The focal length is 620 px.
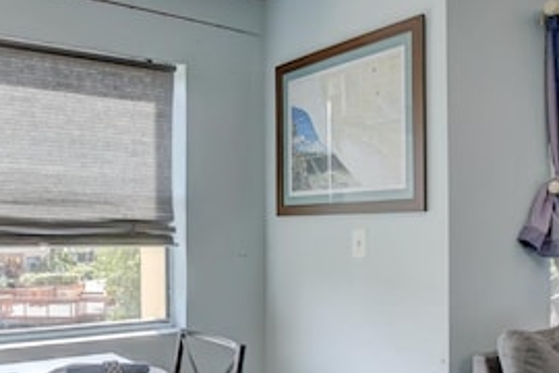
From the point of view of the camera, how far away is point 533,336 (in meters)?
2.23

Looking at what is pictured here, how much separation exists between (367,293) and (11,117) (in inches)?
66.6

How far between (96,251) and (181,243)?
16.5 inches

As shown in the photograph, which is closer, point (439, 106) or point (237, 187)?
point (439, 106)

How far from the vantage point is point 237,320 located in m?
3.15

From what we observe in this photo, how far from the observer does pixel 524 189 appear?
270 centimetres

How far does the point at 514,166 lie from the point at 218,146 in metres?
1.38

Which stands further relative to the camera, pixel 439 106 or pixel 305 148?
pixel 305 148

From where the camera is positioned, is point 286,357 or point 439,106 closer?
point 439,106

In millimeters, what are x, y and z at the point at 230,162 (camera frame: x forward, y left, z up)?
(3200, 258, 115)

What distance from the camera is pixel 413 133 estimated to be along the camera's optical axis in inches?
100

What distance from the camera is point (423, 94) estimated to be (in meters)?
2.51

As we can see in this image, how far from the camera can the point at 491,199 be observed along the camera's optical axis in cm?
257

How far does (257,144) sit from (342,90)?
24.3 inches

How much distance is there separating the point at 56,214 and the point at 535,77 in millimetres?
2139

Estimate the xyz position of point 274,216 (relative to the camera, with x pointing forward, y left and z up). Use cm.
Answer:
(325, 3, -17)

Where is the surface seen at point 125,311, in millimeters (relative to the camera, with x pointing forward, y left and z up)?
(2905, 750, -610)

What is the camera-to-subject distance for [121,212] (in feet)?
9.29

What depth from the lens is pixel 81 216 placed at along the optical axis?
2.71m

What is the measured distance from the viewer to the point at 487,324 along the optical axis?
8.18 feet

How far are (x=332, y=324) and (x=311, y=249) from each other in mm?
375
